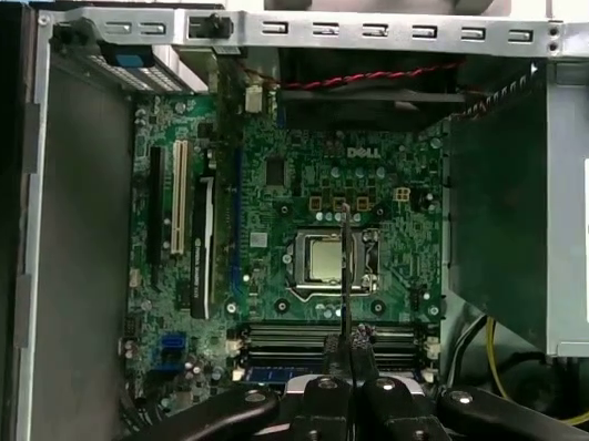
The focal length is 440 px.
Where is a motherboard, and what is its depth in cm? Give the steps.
Location: (241, 194)
Edges: (131, 242), (439, 242)
Span in the image = 439 − 131 = 308 px
Real span ≈ 24.2 cm
Distance from the camera = focal length × real span ÷ span in the image = 440 × 24.2 ÷ 308 = 34.6 cm
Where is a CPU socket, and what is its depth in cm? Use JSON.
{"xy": [315, 249], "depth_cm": 34.0}
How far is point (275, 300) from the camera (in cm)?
34.3
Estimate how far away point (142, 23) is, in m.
0.191
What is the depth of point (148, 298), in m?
0.339
